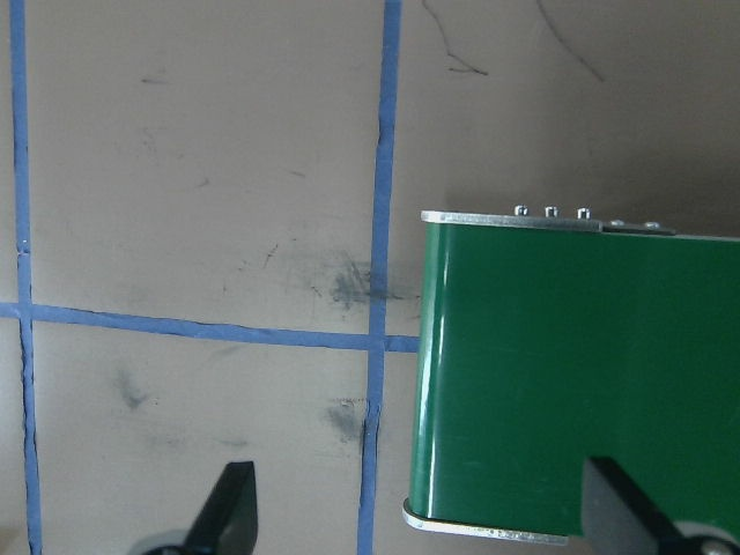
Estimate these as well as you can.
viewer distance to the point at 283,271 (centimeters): 33.9
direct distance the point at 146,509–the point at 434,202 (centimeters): 28.9
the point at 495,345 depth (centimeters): 25.7
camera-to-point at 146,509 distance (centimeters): 37.3
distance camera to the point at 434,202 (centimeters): 32.2
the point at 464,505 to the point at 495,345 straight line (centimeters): 8.3
